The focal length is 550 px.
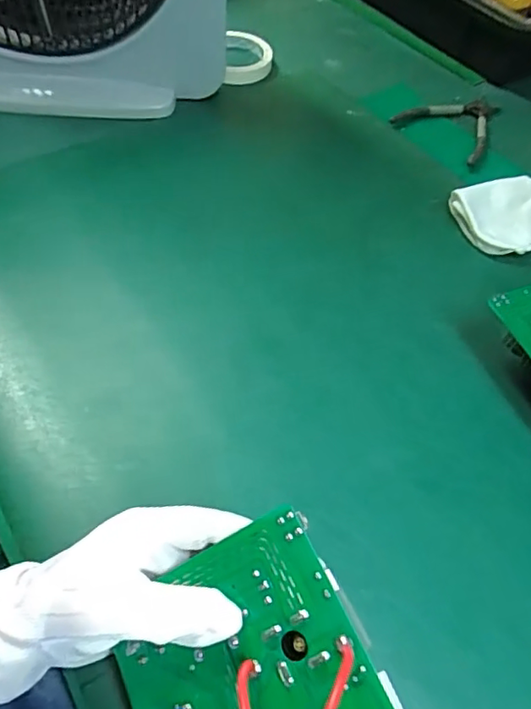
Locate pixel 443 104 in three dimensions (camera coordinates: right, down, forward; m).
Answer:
(0.212, -0.298, 0.651)

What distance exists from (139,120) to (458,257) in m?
0.361

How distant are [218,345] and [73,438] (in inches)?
5.02

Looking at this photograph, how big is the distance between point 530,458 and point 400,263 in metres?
0.204

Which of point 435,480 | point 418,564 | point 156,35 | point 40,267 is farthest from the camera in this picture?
point 156,35

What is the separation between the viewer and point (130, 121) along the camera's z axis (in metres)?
0.583

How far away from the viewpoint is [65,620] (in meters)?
0.240

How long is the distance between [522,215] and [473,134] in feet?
0.501

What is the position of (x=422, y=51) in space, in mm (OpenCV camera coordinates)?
(213, -411, 741)

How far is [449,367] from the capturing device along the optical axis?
440 mm

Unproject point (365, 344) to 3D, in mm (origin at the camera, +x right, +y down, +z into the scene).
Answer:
(83, -8, 452)

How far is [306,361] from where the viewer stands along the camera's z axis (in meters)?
0.435

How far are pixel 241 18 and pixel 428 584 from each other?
70.1cm

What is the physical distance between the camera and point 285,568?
244 mm

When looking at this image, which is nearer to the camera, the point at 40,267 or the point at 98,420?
the point at 98,420

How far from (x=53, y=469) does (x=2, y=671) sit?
125 millimetres

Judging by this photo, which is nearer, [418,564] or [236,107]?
[418,564]

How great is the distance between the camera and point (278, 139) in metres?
0.582

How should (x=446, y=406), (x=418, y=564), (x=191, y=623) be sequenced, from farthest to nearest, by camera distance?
(x=446, y=406), (x=418, y=564), (x=191, y=623)

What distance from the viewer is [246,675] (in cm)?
22.6

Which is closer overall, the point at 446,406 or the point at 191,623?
the point at 191,623

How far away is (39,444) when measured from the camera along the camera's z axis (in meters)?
0.365

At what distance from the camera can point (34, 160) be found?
0.530 metres
